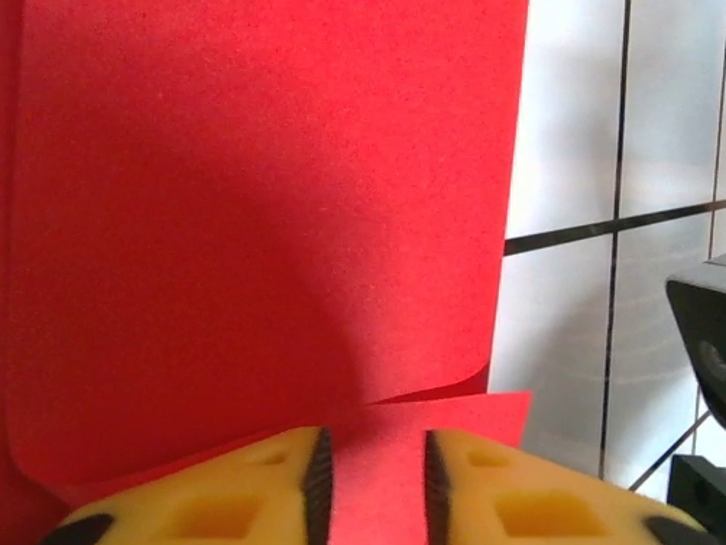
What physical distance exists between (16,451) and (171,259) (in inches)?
1.13

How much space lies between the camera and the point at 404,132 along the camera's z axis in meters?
0.104

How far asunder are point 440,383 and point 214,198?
0.065 m

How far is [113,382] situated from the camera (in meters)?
0.075

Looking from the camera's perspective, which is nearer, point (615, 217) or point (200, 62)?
point (200, 62)

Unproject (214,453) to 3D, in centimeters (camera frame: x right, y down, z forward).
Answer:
(-2.2, 2.7, 8.7)

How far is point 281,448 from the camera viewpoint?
0.083 m

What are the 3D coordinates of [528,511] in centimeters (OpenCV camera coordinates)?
(2.0, 2.9, 7.1)

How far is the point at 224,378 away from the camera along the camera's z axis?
8.6 centimetres

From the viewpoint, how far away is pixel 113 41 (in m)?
0.068

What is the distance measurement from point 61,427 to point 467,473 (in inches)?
2.02

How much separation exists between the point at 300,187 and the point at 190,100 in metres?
0.022

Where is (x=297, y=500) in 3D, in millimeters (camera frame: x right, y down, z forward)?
(-8, 28, 71)

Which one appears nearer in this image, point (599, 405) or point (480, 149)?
point (480, 149)

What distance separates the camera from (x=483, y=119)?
0.120 m

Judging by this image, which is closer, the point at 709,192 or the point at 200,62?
the point at 200,62

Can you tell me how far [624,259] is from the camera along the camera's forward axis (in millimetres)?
181

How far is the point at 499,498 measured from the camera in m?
0.069

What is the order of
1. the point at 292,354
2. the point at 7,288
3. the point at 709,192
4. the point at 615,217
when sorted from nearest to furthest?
the point at 7,288 < the point at 292,354 < the point at 615,217 < the point at 709,192

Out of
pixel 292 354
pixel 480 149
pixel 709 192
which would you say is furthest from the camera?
pixel 709 192

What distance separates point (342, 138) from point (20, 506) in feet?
0.221

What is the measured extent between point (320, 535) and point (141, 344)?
39mm

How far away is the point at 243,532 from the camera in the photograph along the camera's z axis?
0.214 feet
